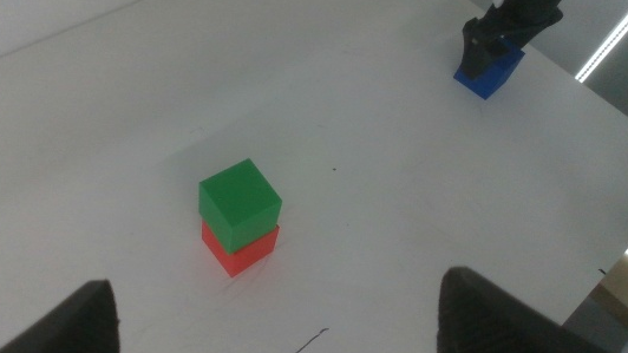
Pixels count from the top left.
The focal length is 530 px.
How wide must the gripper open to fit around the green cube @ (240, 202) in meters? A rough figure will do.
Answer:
Approximately 0.06 metres.
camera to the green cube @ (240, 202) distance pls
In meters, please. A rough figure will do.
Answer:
Approximately 0.44 metres.
